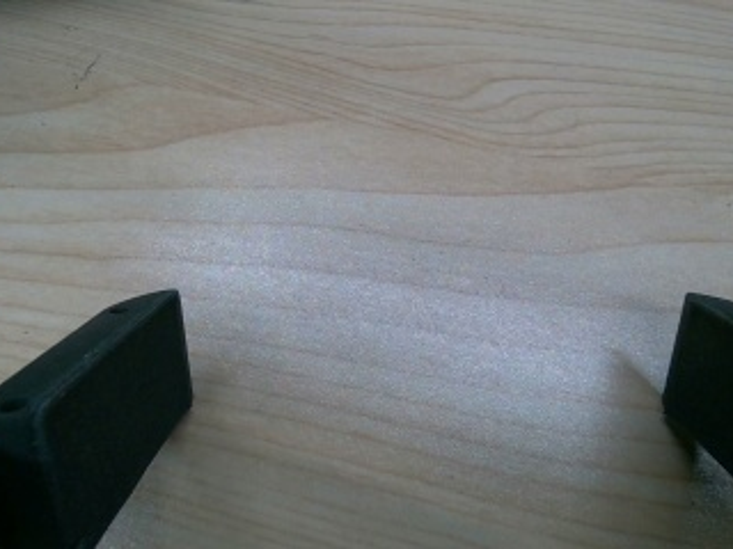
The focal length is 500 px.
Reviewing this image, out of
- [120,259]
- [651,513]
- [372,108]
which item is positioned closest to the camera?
[651,513]

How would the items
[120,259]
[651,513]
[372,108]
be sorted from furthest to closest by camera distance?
[372,108], [120,259], [651,513]

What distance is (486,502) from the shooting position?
9.5 centimetres

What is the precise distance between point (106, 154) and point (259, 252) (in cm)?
5.4

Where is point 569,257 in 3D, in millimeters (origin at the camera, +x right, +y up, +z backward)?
(49, 4, -119)

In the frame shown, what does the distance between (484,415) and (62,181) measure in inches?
4.74

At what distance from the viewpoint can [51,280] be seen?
0.12 meters

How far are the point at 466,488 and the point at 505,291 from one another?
0.04m

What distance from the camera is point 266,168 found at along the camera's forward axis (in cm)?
13.3

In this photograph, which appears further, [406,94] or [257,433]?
[406,94]

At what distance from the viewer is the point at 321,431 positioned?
0.333 feet

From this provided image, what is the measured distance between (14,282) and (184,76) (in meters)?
0.07

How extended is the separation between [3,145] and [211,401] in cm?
9.7

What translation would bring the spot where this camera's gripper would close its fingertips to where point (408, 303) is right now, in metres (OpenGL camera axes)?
(-0.003, 0.002, -0.002)

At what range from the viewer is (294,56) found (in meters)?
0.15

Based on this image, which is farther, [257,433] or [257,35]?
[257,35]

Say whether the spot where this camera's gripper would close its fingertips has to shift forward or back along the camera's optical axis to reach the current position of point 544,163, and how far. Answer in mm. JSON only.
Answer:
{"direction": "forward", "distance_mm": 20}

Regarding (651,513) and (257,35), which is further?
(257,35)

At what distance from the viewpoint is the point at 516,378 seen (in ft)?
0.35

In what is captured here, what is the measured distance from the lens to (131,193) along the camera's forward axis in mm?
129

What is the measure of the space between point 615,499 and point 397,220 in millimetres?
76

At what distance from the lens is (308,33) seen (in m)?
0.16

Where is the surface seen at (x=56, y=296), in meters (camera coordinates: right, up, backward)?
(-0.072, -0.005, -0.116)

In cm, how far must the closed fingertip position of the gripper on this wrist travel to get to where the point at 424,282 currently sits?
0.8

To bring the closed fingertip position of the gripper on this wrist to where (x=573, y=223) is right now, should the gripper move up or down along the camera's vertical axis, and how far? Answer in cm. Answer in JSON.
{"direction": "up", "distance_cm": 2.2}

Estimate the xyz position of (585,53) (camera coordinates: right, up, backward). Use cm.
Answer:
(6.8, 6.9, -15.2)

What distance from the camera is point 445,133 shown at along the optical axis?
0.14m
